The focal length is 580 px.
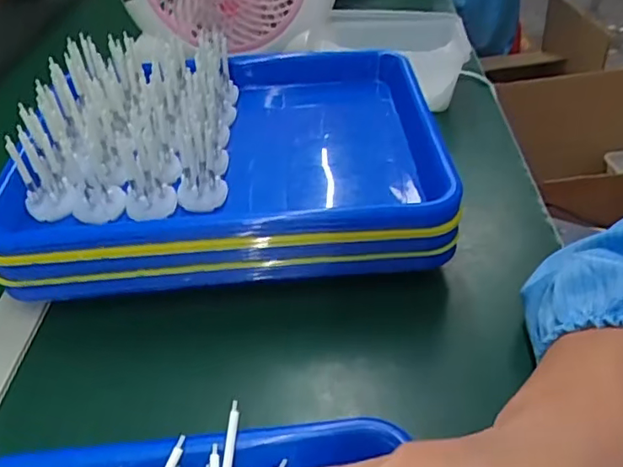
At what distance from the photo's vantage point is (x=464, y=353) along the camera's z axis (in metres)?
0.399

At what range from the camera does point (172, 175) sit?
0.448m

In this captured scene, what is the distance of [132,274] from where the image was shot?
39.6cm

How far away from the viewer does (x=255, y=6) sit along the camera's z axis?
0.610 m

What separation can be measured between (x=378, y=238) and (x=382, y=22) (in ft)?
1.052

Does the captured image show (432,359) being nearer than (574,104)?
Yes

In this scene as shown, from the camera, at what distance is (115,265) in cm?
39.1

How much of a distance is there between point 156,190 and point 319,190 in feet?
0.387

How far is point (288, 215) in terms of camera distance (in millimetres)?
377

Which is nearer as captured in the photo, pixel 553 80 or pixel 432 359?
pixel 432 359

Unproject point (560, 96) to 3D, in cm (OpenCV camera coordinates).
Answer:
(44.6, -24.6, 103.5)

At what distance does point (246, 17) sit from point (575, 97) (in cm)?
70.3

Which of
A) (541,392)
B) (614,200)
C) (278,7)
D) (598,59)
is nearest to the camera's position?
(541,392)

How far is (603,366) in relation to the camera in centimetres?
27.2

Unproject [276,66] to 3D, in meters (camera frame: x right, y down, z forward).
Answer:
(-0.032, -0.153, 0.529)

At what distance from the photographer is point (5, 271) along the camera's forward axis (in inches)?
15.36

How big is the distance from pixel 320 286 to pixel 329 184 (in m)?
0.077

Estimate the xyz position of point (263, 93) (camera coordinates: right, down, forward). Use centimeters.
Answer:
(-4.5, -13.0, 54.2)

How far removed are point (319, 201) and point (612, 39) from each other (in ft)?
4.915

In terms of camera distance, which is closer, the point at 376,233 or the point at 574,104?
the point at 376,233

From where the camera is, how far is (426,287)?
43.6 centimetres

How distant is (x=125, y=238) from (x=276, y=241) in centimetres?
9.9

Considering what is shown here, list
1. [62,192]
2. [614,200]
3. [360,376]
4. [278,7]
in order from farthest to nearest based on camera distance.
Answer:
[614,200]
[278,7]
[62,192]
[360,376]
